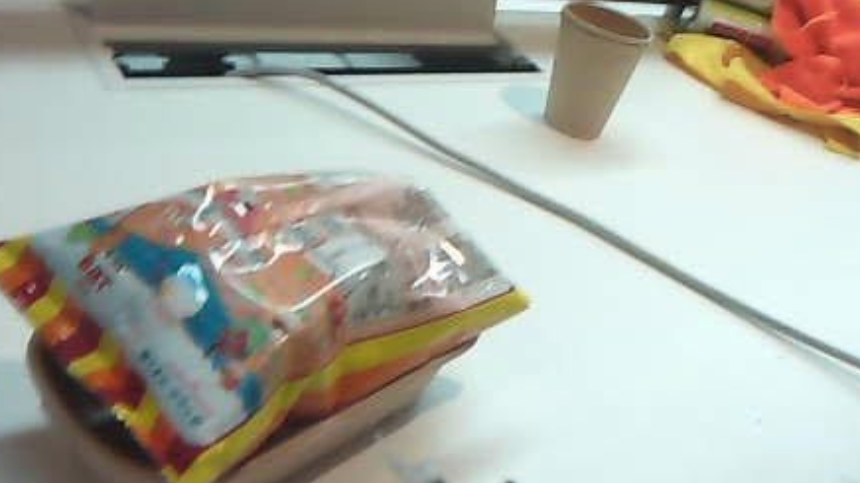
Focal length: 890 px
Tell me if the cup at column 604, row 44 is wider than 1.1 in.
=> yes
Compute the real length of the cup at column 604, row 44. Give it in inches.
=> around 4.4 in
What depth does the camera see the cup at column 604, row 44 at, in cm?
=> around 70.9 cm
